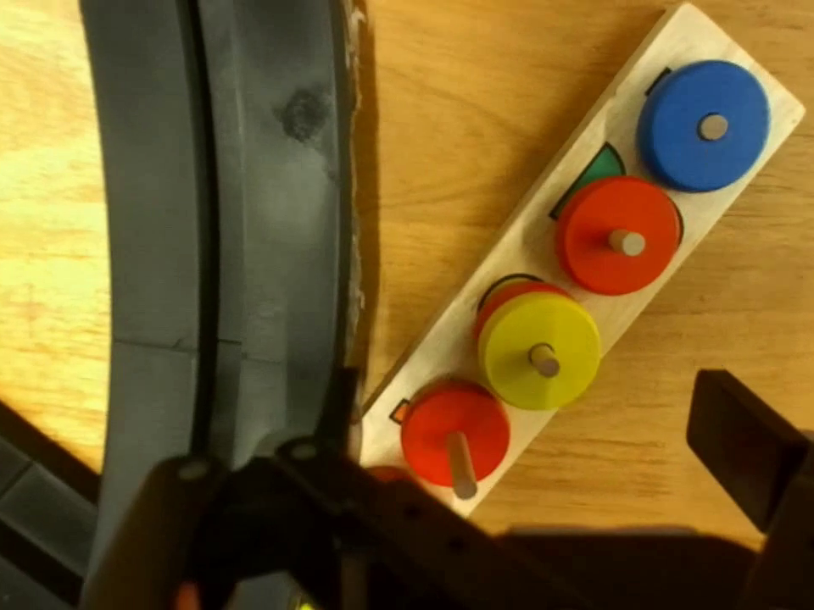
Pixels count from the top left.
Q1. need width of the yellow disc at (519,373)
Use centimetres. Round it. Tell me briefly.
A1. The yellow disc at (519,373) is roughly 4 cm across.

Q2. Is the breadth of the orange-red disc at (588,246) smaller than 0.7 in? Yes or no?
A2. No

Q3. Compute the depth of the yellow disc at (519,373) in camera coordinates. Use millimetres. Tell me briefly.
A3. The yellow disc at (519,373) sits 184 mm from the camera.

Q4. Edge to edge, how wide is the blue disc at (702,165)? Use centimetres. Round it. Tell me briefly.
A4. The blue disc at (702,165) has a width of 4 cm.

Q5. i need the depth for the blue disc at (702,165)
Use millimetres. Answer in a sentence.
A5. The z-distance from the camera to the blue disc at (702,165) is 179 mm.

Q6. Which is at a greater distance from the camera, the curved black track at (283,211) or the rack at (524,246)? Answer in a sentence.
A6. Of the curved black track at (283,211) and the rack at (524,246), the more distant from the viewpoint is the rack.

